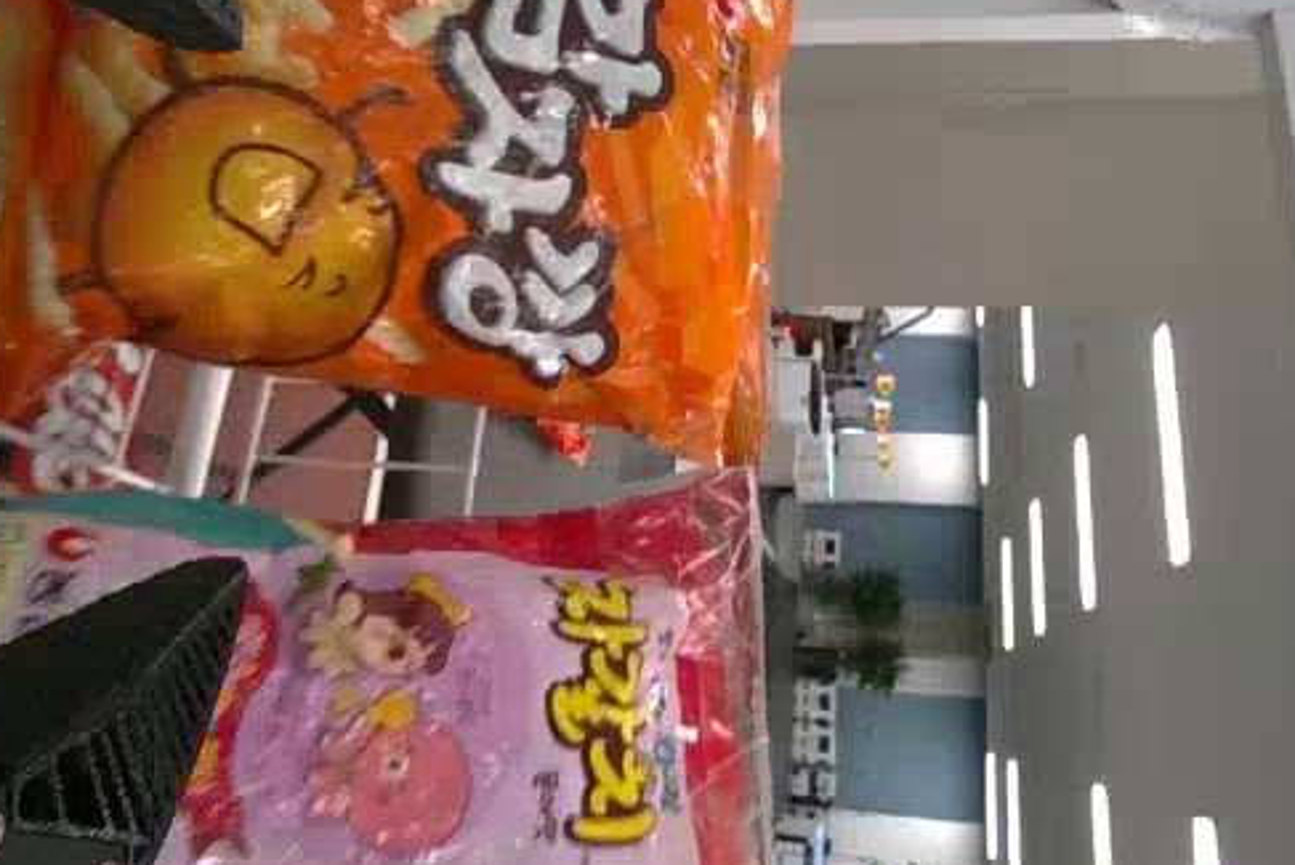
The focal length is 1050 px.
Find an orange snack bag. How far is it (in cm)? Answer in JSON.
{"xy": [474, 174], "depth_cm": 27.9}
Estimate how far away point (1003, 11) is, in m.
0.346
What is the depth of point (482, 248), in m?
0.281
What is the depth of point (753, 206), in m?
0.321
